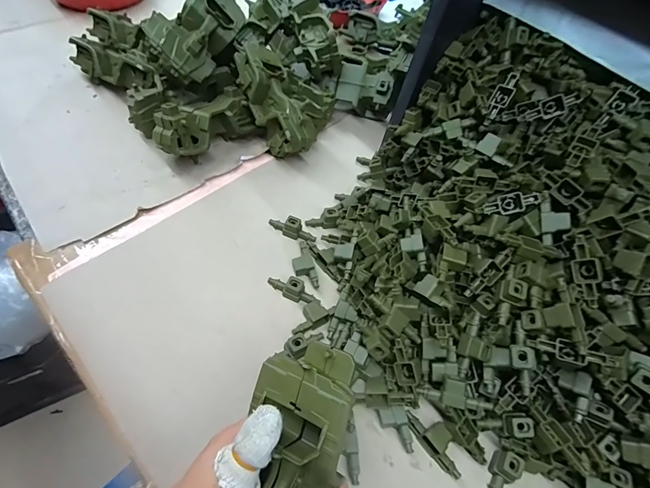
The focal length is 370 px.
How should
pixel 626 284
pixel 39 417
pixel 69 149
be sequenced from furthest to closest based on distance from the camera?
pixel 39 417
pixel 69 149
pixel 626 284

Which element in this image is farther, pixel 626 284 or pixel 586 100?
pixel 586 100

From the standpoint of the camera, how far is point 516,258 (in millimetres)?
397

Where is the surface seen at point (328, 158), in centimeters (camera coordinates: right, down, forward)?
(0.4, -13.9, 60.0)

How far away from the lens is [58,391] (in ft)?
3.174

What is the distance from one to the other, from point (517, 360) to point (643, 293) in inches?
5.18

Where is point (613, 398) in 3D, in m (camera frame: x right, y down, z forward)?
(0.256, 0.138, 0.352)

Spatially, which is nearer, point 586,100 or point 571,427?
point 571,427

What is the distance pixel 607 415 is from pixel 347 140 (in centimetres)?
48.4

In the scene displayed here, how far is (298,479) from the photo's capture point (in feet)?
0.916

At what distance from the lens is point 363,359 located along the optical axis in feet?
1.224

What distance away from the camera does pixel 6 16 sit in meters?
0.765

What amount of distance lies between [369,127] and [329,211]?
23.5cm

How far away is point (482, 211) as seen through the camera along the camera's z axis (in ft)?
1.350

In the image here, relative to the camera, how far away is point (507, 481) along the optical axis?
1.182 ft

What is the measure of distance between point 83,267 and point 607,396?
569 millimetres

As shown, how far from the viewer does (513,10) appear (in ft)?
1.457

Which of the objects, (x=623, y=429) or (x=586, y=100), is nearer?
(x=623, y=429)

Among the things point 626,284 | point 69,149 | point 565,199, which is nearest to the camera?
point 626,284

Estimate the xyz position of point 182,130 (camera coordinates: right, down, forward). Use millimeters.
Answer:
(-201, -160, 501)

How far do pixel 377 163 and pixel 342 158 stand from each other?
0.071 m

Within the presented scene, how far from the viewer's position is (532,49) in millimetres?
438

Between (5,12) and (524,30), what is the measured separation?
1041 millimetres
